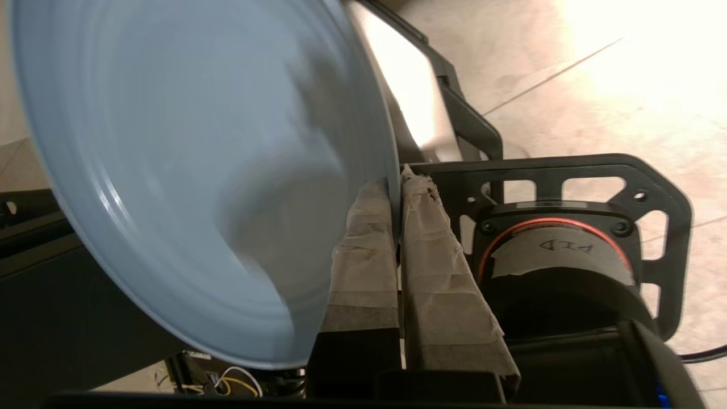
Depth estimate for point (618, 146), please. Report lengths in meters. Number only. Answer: 0.595
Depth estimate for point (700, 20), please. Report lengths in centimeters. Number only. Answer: 50.1
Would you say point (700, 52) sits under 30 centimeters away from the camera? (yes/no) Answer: no
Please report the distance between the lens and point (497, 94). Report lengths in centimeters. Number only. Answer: 63.1
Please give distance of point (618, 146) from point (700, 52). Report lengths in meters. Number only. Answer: 0.156
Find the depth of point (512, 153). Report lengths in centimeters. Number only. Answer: 66.6
